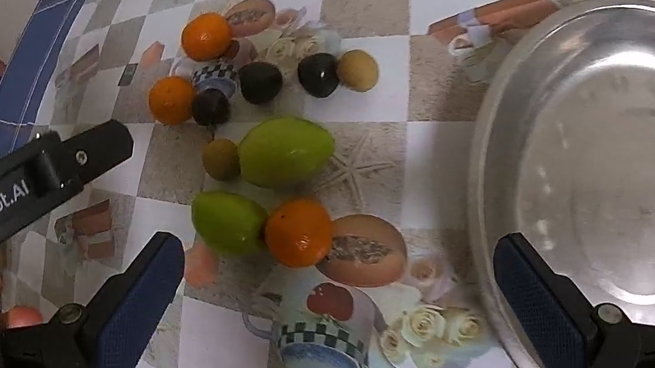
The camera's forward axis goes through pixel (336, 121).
1. Give the position of the green mango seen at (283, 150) in the camera frame (x forward, y left, z up), in centimeters.
(19.3, 2.8, -1.0)
